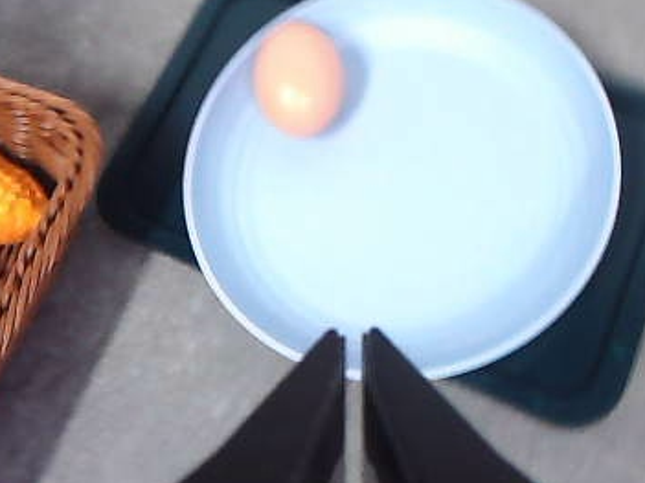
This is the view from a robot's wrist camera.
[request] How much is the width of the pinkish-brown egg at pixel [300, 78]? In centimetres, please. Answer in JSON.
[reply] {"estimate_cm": 4.3}
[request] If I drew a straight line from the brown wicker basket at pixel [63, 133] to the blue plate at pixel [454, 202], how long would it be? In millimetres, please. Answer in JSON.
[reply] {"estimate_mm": 181}
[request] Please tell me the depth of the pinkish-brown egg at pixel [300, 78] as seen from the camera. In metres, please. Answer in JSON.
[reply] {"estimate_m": 0.386}
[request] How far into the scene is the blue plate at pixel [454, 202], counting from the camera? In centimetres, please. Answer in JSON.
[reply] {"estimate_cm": 39.0}
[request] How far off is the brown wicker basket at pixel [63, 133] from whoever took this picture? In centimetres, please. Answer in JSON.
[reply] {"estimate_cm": 37.4}
